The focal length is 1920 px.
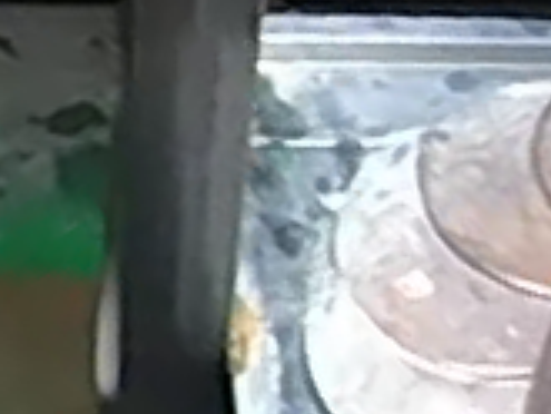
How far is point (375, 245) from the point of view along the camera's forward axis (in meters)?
1.056

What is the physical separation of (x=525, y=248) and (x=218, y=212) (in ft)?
0.733

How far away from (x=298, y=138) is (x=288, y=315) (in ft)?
0.467

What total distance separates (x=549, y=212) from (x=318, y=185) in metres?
0.133

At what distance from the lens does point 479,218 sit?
1.082 metres

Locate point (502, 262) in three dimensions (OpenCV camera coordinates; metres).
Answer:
(0.126, 0.031, 1.065)

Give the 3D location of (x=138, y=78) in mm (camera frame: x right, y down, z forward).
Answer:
(-60, -57, 868)

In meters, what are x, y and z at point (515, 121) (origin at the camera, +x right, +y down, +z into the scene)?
(0.145, -0.052, 1.157)

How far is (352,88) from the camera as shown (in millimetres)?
1146

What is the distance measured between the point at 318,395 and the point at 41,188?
3.370 ft

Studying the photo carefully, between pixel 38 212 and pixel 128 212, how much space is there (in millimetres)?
1041

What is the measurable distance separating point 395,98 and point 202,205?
27.1 centimetres

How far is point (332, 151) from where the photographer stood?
1124mm

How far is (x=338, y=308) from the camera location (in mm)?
1024

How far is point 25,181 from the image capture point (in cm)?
198.7

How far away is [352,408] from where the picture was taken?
0.987 m

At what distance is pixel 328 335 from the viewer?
1010 mm

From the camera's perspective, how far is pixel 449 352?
102.6 cm
